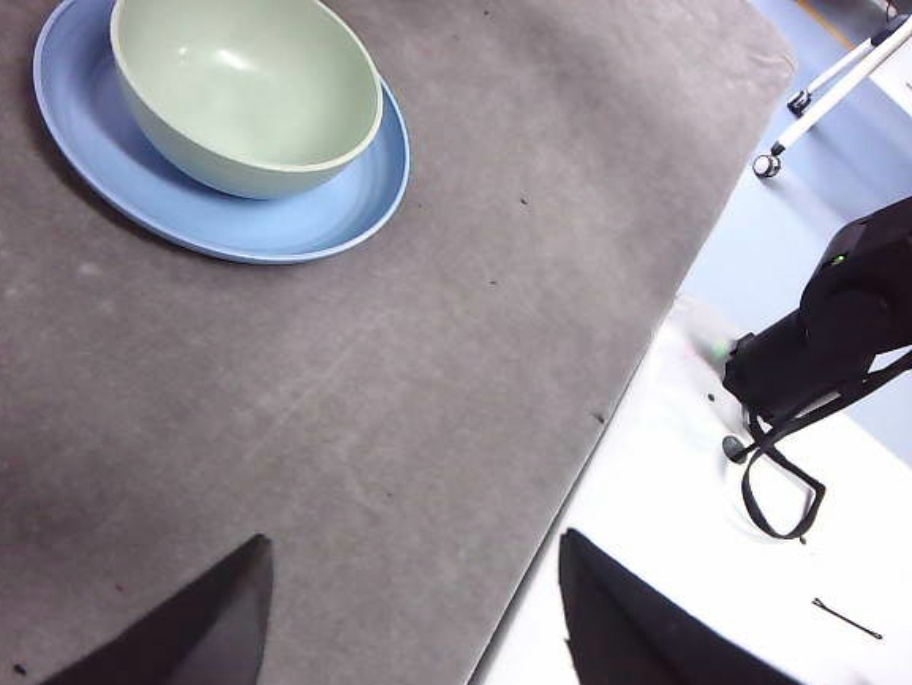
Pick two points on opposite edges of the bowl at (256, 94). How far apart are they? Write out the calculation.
Real size ≈ 13.0 cm
Opposite edges: (125, 99), (381, 99)
Size in the image = 381 − 125 = 256 px
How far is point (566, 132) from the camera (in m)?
0.55
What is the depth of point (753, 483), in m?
0.47
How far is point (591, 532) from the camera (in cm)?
39.9
